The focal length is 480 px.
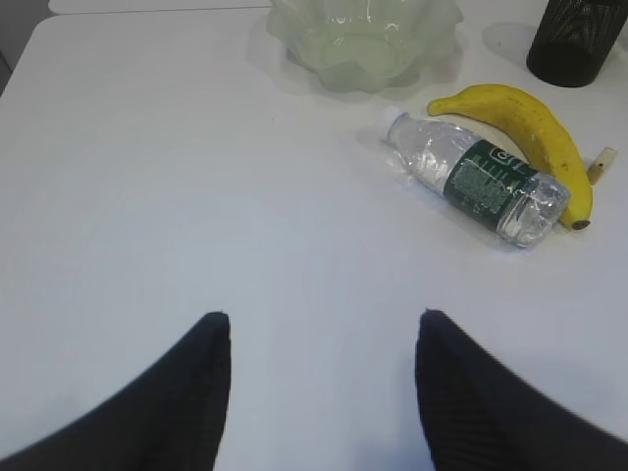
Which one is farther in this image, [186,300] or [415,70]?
[415,70]

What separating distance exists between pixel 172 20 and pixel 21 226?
1.129 ft

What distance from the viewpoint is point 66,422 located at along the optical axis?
32.5cm

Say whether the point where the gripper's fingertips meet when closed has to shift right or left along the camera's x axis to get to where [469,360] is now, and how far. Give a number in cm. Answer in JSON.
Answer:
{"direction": "right", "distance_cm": 2.7}

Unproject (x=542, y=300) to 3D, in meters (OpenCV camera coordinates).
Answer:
(0.177, 0.063, 0.377)

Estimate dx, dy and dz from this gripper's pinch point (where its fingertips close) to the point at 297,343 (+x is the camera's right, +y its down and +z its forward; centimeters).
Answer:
(-1.5, 6.0, 23.6)

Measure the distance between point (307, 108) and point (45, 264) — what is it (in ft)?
0.962

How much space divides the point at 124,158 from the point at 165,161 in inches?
1.62

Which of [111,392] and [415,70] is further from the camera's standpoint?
[415,70]

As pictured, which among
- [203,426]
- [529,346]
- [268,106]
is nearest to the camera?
[203,426]

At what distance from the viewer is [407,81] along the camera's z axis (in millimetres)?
553

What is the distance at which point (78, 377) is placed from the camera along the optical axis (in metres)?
0.344

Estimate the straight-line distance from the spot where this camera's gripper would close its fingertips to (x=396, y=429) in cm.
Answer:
23.2

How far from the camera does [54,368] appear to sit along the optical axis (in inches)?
13.71

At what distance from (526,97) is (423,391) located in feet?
1.419

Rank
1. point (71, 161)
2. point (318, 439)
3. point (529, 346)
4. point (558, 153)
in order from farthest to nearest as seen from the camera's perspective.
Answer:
point (71, 161)
point (558, 153)
point (529, 346)
point (318, 439)

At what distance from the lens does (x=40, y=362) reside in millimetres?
351

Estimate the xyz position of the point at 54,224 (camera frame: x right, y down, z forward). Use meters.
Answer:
(-0.228, 0.004, 0.428)

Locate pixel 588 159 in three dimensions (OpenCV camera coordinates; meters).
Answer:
(0.266, -0.058, 0.474)

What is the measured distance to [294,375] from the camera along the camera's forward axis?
34.3 cm

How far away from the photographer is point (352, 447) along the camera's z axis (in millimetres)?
314

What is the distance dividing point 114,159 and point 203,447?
43.1 centimetres

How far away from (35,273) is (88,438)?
1.254ft

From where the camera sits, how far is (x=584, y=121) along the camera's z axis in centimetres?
50.8

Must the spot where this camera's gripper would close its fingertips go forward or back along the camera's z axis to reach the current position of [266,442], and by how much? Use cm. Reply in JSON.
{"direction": "forward", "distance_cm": 19.6}

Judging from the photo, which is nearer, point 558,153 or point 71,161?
point 558,153

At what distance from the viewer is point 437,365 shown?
0.332ft
